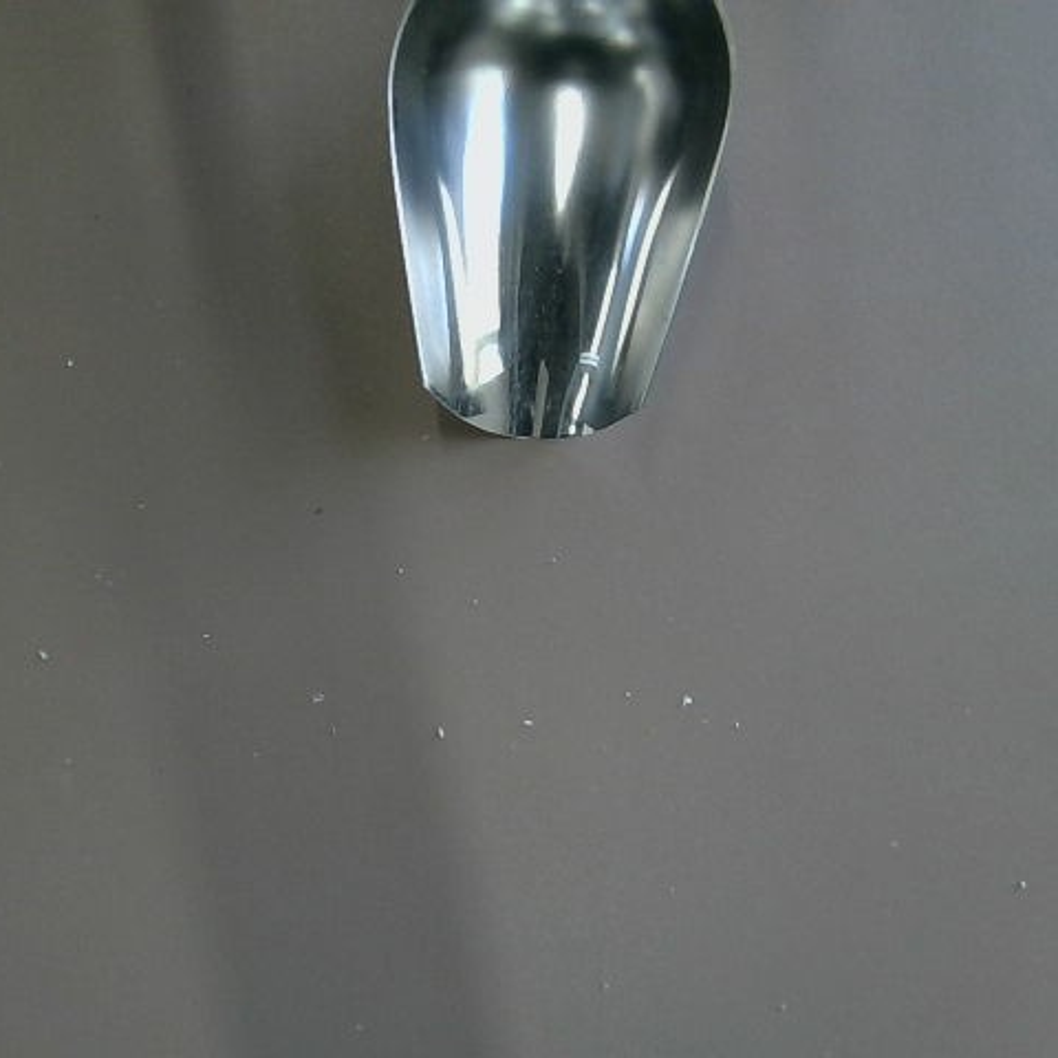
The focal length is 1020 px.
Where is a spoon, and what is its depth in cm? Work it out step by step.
Location: (556, 122)
Edge pixels: (400, 219), (702, 219)
Size in pixels = 702 - 400 = 302 px
True size ~ 8.8 cm
Distance = focal length * true size / size in pixels = 1020 * 8.8 / 302 = 29.7 cm
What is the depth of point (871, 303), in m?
0.320
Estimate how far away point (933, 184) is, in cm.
31.6
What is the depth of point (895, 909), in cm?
32.9
